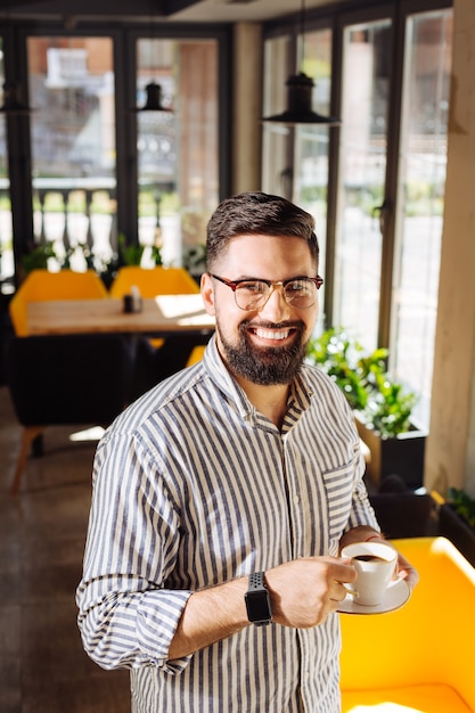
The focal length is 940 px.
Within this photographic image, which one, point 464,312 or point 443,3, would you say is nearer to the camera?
point 464,312

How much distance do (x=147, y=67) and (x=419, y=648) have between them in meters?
6.47

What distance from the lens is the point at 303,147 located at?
23.1 ft

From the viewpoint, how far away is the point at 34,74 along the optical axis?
7.98 meters

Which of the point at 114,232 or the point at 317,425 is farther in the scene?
the point at 114,232

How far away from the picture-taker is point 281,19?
7.23m

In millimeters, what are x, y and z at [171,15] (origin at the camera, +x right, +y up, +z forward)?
(-523, 2703, 7434)

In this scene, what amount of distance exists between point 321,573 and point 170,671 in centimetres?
31

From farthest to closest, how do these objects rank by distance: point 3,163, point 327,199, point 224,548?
point 3,163 > point 327,199 > point 224,548

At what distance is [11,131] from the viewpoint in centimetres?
804

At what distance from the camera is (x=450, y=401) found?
3998mm

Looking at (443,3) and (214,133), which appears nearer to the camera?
(443,3)

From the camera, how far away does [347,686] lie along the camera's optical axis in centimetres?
265

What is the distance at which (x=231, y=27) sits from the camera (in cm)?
795

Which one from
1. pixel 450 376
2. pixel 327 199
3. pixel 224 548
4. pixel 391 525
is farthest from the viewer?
pixel 327 199

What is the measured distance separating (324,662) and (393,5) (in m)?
4.34

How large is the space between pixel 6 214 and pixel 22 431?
8.65ft

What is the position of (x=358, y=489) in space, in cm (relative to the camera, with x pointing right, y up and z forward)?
(24, -27, 189)

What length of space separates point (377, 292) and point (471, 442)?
1929 millimetres

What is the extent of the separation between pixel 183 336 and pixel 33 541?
1.56 meters

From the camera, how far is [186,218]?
8.47 metres

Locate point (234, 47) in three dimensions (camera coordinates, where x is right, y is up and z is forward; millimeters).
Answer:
(-29, 2624, 7961)

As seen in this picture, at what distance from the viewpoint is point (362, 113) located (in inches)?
228
